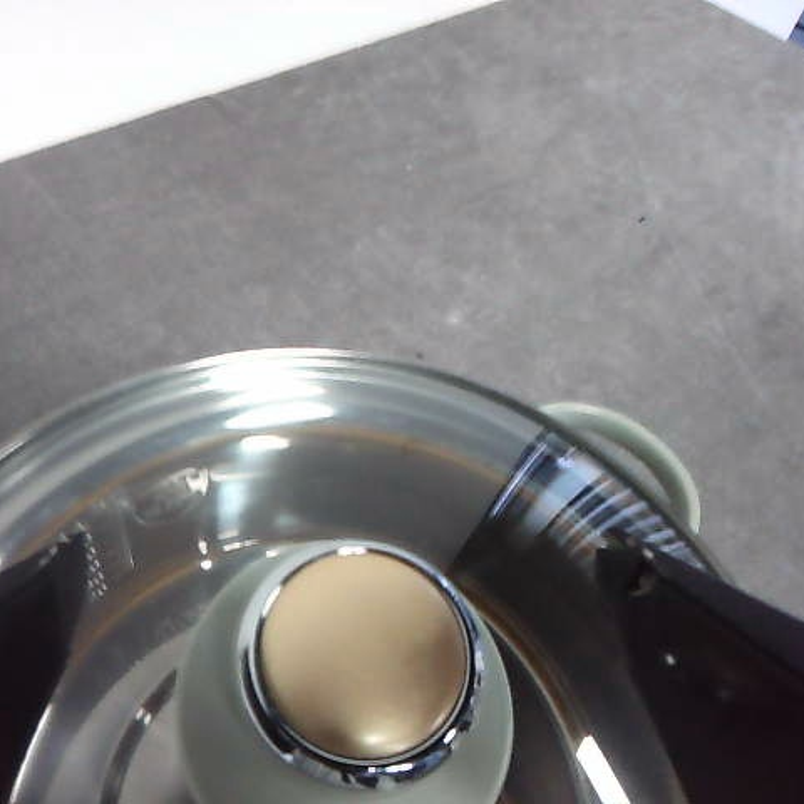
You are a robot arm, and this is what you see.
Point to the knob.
column 365, row 659

